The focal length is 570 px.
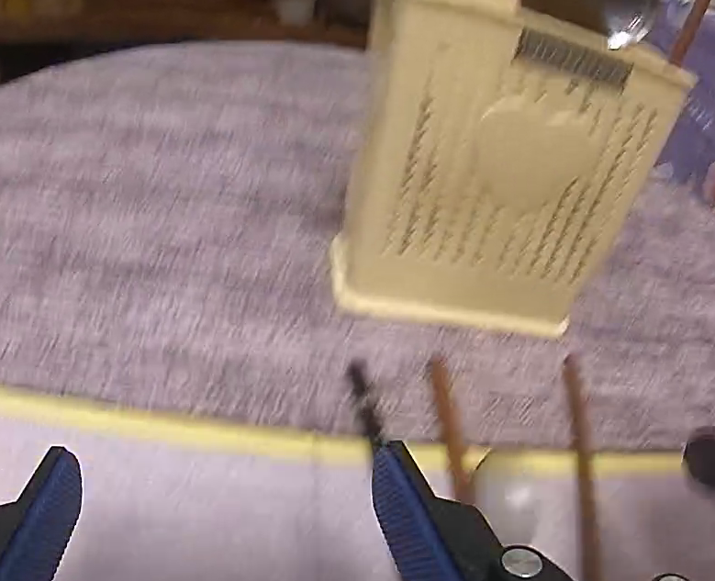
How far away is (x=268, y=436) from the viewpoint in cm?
21.0

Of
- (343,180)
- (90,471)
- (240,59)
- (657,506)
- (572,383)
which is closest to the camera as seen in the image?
(90,471)

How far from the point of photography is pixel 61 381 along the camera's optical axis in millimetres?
203

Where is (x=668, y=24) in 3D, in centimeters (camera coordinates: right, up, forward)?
(63.9, 50.5, 89.3)

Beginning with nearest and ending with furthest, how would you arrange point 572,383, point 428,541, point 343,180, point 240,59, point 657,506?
1. point 428,541
2. point 657,506
3. point 572,383
4. point 343,180
5. point 240,59

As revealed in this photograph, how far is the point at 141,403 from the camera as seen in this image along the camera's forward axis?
0.676 feet

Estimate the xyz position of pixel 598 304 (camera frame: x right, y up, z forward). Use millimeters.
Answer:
(156, -7, 337)

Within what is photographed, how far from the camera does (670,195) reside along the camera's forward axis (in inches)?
20.30

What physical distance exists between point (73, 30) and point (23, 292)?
1.995 feet

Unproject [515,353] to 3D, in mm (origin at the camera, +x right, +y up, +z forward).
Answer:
(82, -31, 282)

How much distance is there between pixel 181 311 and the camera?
250 millimetres

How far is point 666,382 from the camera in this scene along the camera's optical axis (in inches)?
11.63

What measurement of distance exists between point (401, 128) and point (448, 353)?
0.111 m

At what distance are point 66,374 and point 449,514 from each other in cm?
17.8

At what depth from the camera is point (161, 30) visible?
69.0 cm

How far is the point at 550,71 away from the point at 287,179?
0.203 metres

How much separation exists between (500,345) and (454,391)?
0.153 feet

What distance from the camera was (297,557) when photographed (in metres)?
0.175

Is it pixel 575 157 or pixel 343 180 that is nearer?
pixel 575 157

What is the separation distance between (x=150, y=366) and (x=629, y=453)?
22.9cm

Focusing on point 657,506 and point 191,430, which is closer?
point 191,430

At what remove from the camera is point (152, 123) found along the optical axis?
39.2 centimetres

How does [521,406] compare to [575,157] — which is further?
[521,406]
